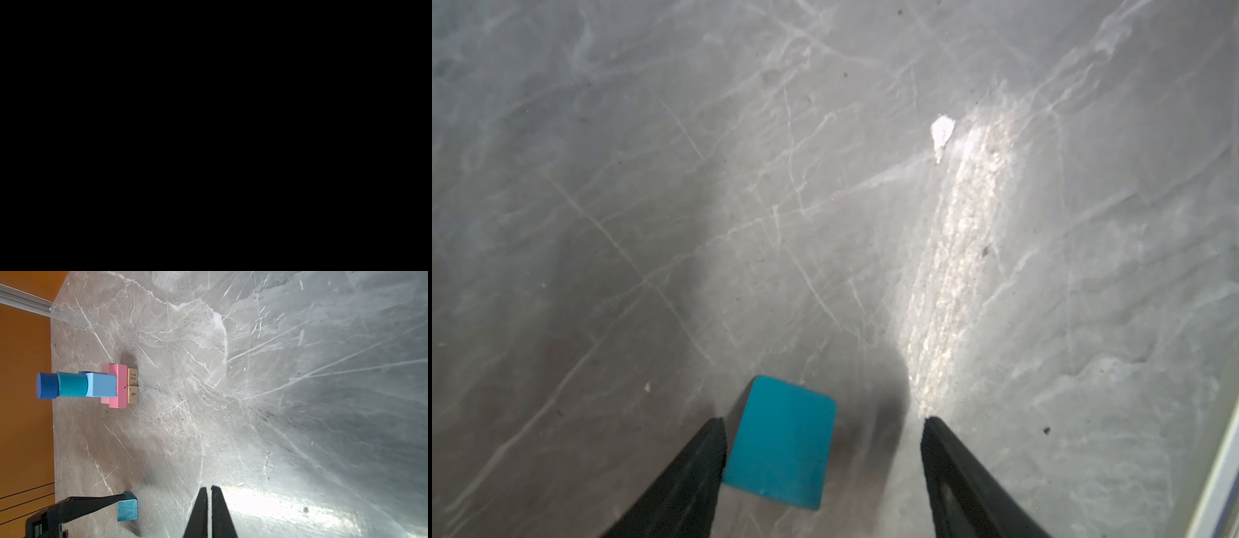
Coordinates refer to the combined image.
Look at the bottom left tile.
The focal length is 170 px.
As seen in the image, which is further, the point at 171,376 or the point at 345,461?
the point at 171,376

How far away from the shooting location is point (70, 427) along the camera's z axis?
465 mm

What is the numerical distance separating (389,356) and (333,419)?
4.6 centimetres

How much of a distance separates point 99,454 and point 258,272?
0.400m

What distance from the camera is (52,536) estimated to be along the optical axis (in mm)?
191

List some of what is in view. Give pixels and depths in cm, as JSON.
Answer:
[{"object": "wood block tower", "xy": [92, 385], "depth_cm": 21.3}, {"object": "teal cylinder", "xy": [71, 385], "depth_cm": 20.6}, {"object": "dark-blue cylinder", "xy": [47, 385], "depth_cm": 19.0}]

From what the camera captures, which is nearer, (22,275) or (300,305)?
(300,305)

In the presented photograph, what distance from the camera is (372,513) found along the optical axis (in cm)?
10.8

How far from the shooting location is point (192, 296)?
0.623 ft

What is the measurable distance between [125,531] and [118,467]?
0.099 metres

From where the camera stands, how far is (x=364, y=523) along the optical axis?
110 millimetres

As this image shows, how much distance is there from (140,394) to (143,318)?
0.107 m

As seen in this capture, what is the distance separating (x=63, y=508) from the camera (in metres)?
0.201

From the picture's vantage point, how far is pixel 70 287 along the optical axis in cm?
45.8

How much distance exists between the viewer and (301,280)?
0.415 feet

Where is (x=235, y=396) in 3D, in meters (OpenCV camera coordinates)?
(0.020, -0.007, 0.160)

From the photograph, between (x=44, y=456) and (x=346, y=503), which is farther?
(x=44, y=456)

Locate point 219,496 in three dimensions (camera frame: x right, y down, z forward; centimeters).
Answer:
(0.2, 4.2, 8.4)
